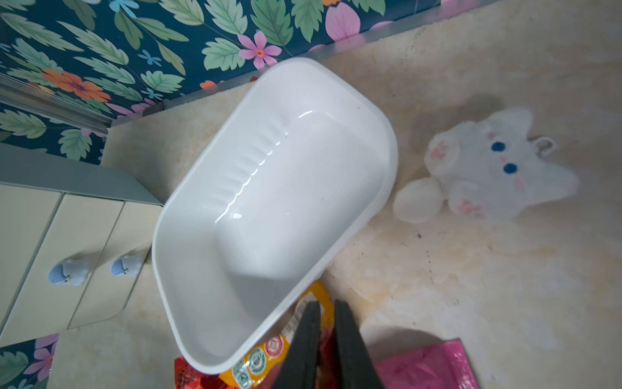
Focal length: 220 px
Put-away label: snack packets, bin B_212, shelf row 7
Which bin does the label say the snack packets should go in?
Bin B_212
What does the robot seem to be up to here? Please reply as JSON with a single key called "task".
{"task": "reaching toward the colorful packets beside the white container, perhaps to pick one up"}
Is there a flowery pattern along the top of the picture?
Yes, there is a pattern of flowers and leaves on a dark blue background.
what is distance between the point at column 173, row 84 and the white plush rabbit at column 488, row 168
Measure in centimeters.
46.4cm
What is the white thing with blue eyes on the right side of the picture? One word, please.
Toy
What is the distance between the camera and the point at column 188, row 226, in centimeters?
23.7cm
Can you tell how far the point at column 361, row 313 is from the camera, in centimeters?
19.4cm
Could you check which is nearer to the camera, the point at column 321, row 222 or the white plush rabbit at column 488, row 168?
The white plush rabbit at column 488, row 168
